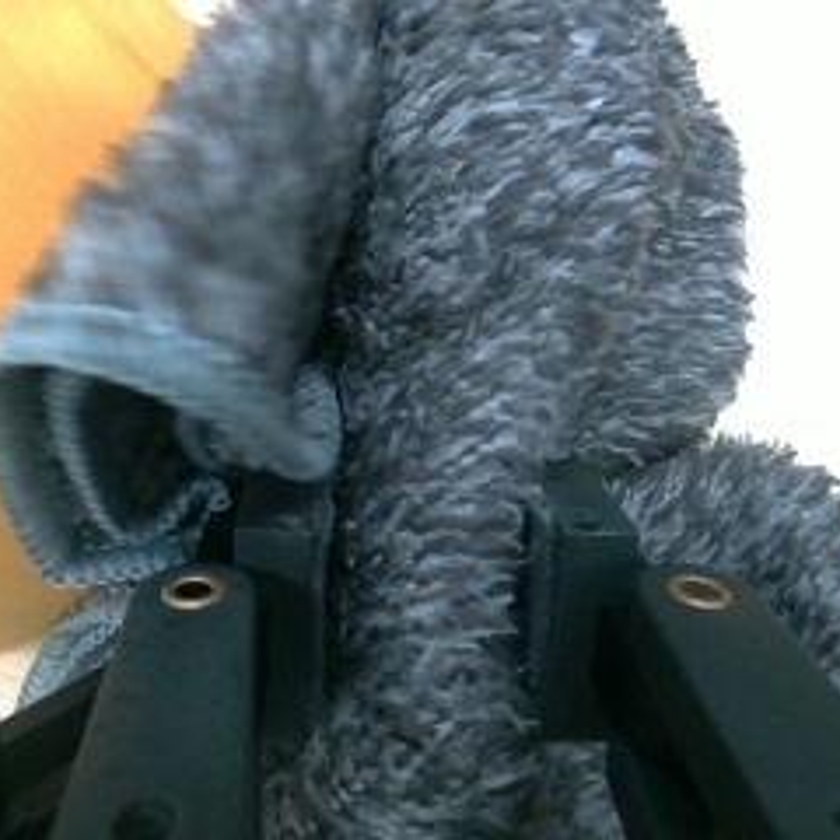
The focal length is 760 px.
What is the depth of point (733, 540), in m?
0.095
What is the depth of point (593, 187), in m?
0.083
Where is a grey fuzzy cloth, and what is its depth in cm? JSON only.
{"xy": [404, 232], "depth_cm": 8.4}
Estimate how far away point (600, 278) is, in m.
0.083
